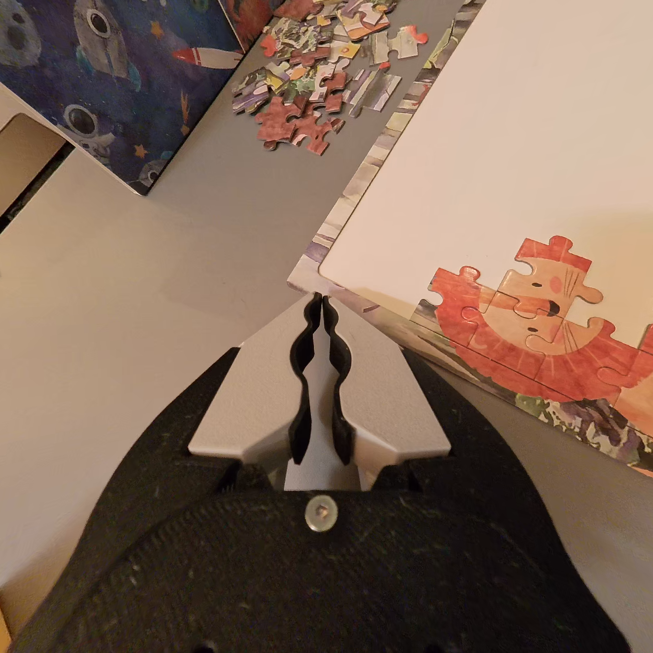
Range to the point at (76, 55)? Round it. 16 centimeters
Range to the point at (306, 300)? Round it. 13 centimeters
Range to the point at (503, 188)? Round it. 16 centimeters
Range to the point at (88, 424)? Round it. 17 centimeters
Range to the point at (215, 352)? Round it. 17 centimeters
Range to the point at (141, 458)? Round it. 6 centimeters
